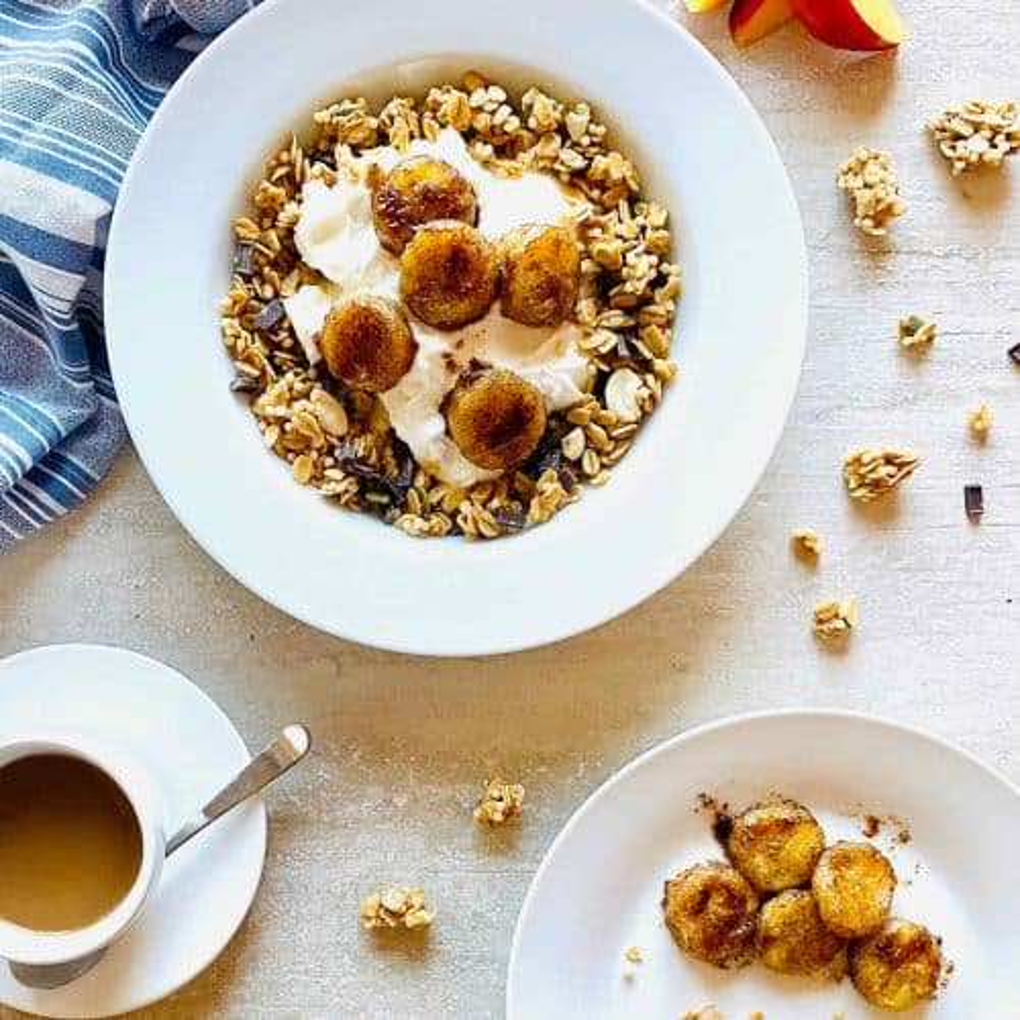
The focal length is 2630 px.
Tell me how far it is between the granola crumb seen at [872, 190] and the caramelized banana slice seen at [449, 274]. I need it in cm. 16.8
For this image, determine the depth of the granola crumb seen at [872, 190]. I need it in cm. 92.2
Depth of the metal spoon from the viewer? I need it in cm. 89.2
Looking at this photo, what's the depth of the caramelized banana slice seen at [449, 274]? I need it in cm. 84.8
What is the depth value of pixel [54, 149]? I need it in cm. 90.2
